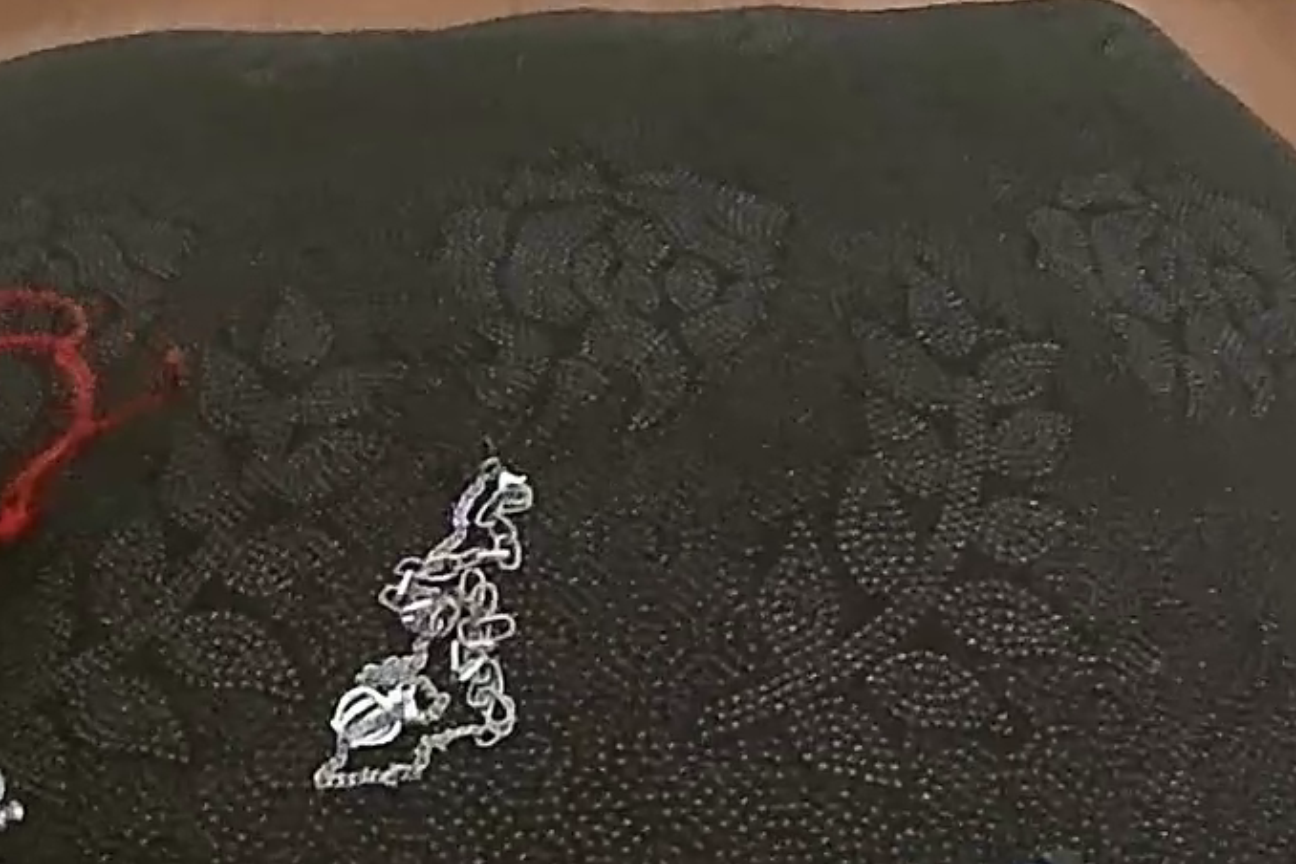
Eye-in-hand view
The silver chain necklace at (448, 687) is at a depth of 23.0 cm.
